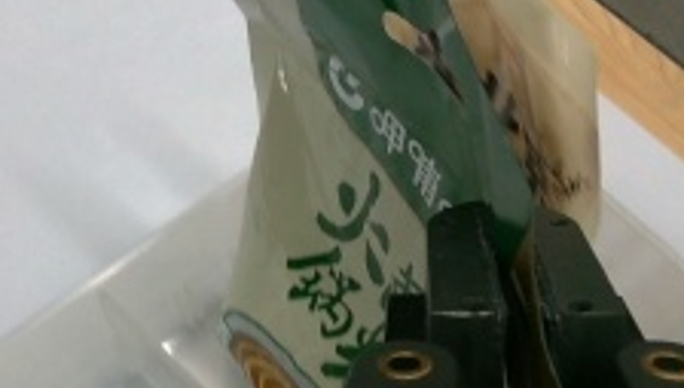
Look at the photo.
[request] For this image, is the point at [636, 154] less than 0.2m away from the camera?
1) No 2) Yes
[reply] 1) No
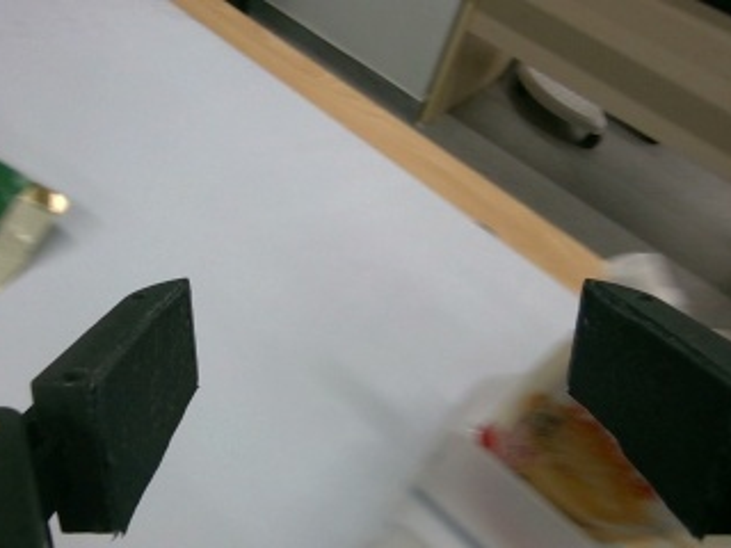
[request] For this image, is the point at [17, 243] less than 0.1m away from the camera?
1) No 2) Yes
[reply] 1) No
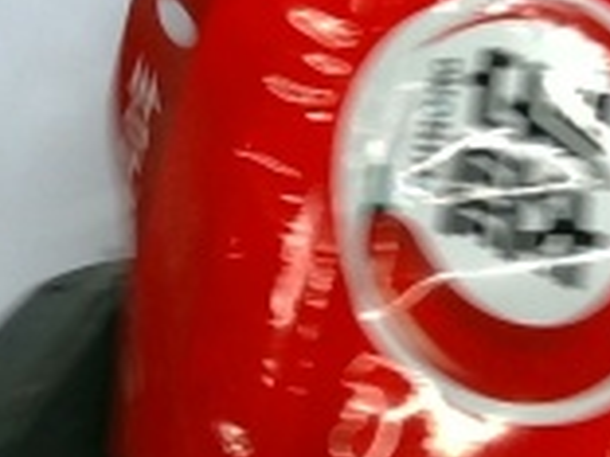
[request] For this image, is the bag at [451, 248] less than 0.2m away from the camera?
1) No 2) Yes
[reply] 2) Yes
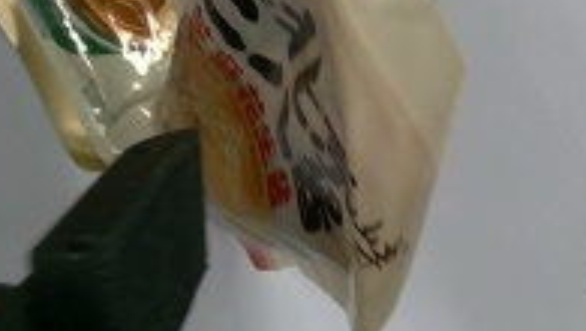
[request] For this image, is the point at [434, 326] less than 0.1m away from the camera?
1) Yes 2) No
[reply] 2) No
